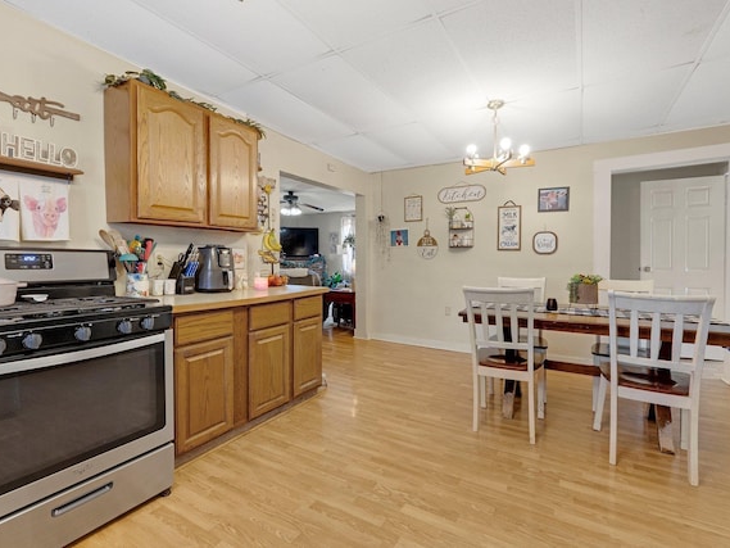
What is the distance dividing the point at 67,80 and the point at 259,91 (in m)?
1.17

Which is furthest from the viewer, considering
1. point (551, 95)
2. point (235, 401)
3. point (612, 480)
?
point (551, 95)

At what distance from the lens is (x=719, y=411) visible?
9.22 feet

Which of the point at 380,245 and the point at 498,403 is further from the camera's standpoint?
the point at 380,245

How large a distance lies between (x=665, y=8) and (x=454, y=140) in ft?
6.91

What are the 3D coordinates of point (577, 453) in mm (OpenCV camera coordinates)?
(1254, 1058, 2195)

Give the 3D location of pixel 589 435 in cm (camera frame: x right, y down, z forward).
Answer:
(146, 105, 242)

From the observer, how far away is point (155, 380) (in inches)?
69.2

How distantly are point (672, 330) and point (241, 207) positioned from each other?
2863 mm

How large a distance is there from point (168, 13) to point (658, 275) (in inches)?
202

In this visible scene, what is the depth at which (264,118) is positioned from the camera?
330cm

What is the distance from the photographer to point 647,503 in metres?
1.74

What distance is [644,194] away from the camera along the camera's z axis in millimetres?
4371

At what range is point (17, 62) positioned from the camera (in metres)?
1.85

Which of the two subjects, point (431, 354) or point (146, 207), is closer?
point (146, 207)

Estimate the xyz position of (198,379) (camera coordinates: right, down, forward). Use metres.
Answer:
(-0.92, 0.58, 2.05)

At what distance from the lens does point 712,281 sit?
12.9ft

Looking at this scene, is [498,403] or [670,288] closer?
[498,403]

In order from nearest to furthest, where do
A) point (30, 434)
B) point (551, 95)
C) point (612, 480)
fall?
point (30, 434), point (612, 480), point (551, 95)

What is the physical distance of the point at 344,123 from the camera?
3434mm

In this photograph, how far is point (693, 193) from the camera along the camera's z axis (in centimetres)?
407

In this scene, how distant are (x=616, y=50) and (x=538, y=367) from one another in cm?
200

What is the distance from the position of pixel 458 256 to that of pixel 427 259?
0.42 metres
